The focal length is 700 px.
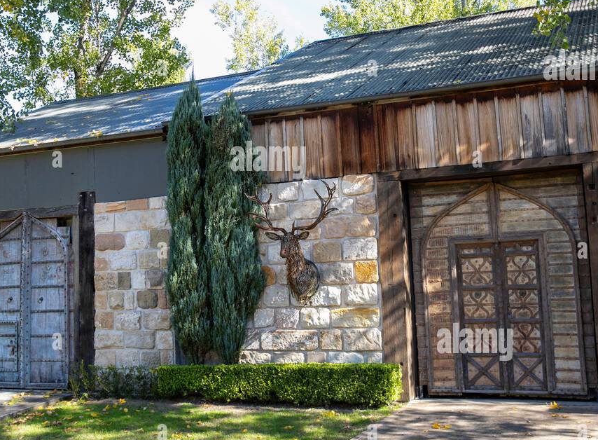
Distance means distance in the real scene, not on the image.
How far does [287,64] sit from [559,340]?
24.8 ft

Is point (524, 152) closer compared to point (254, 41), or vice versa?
point (524, 152)

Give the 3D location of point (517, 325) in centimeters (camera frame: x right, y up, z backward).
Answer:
(294, -141, -960)

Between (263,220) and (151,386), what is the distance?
305cm

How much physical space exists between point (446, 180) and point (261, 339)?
11.6 ft

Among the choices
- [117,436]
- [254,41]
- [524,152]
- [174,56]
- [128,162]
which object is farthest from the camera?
[254,41]

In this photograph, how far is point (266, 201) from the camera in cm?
1048

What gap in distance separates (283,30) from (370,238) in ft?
84.7

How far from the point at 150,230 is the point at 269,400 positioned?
3.32 meters

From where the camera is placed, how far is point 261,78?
12.9 meters

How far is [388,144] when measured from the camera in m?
9.91

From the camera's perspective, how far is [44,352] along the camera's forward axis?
1179cm

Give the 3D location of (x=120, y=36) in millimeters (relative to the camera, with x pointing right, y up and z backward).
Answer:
(-6389, 6592, -24499)

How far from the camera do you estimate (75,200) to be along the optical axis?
38.5 ft

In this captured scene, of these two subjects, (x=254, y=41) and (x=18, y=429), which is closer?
(x=18, y=429)

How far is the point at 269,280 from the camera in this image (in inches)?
408

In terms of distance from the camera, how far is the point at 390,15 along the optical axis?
82.5ft

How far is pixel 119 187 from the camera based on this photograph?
1145 cm

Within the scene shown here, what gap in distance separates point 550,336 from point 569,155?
7.88 ft

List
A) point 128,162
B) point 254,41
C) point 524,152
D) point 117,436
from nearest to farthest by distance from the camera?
point 117,436 → point 524,152 → point 128,162 → point 254,41

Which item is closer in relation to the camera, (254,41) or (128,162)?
(128,162)

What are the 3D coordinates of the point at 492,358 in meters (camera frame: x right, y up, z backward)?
(2.64, -1.89, -9.75)

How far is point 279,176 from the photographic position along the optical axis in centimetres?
1048
